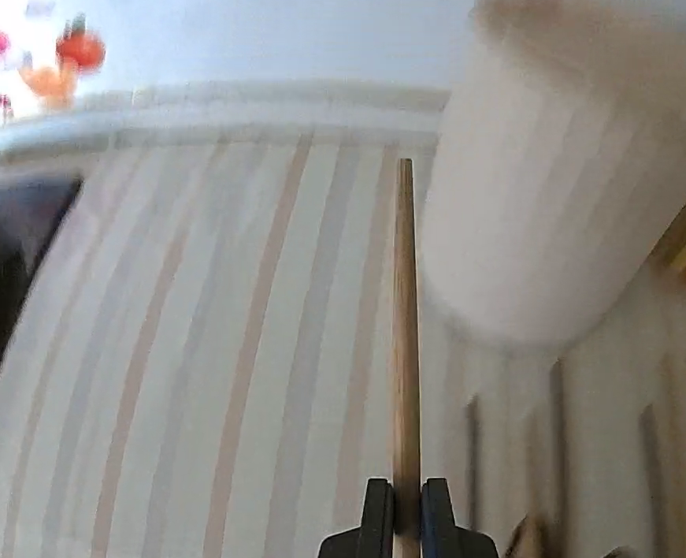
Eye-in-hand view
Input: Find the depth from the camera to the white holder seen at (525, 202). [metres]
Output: It's about 0.227 metres away.
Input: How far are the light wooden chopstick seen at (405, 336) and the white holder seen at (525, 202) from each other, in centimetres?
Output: Looks like 14.0 centimetres.
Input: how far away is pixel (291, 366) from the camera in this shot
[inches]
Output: I'd estimate 12.6 inches.
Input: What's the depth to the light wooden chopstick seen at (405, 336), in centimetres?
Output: Estimated at 12.1 centimetres.
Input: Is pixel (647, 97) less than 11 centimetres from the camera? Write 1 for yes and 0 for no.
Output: 0
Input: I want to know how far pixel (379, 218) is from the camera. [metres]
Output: Roughly 0.382 metres.
